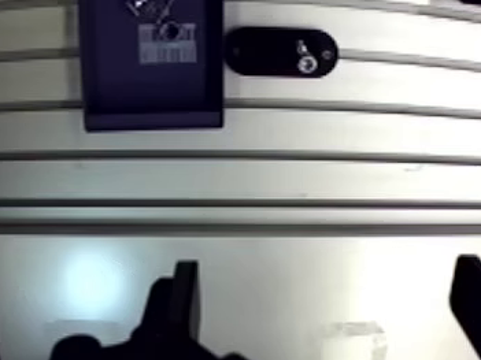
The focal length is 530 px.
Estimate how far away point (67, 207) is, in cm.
51.7
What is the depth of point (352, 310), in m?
0.569
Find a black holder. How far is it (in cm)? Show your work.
Location: (261, 49)
Opposite edges: (225, 50), (337, 53)
Size in the image = sqrt((337 - 225)**2 + (53 - 50)**2) = 112 px
Physical size ~ 10.2 cm
Depth = focal length * physical size / size in the image = 530 * 10.2 / 112 = 48.3 cm
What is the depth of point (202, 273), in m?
0.538
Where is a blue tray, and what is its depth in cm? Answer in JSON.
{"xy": [152, 97], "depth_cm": 47.1}
